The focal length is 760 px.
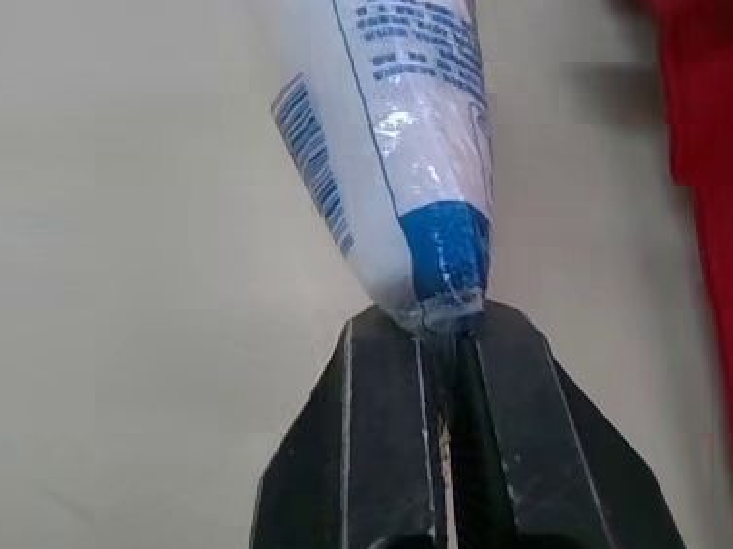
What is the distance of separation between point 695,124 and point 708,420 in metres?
0.063

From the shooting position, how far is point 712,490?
0.132 metres

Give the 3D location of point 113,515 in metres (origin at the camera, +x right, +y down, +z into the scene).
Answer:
(-0.039, 0.037, 0.114)

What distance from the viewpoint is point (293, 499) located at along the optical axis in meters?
0.063

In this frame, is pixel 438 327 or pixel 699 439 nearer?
pixel 438 327

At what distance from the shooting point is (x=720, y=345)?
0.471 ft

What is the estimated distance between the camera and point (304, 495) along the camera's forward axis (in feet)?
0.207

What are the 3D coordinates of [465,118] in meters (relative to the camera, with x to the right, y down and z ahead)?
(0.013, -0.021, 0.100)

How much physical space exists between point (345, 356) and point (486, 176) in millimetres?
33

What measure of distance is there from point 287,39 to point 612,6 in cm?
10.3

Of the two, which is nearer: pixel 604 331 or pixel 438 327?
pixel 438 327

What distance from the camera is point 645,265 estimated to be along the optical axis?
151mm

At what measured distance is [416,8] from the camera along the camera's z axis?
0.350 feet

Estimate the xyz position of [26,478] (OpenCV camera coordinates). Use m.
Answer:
(-0.053, 0.032, 0.114)

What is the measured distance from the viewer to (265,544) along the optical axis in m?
0.060

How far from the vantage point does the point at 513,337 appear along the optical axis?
0.275 ft

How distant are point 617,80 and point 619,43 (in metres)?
0.011

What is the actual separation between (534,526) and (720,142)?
0.410ft

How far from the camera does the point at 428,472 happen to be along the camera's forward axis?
64 millimetres

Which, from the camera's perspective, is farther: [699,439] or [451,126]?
[699,439]

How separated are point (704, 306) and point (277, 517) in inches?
4.51
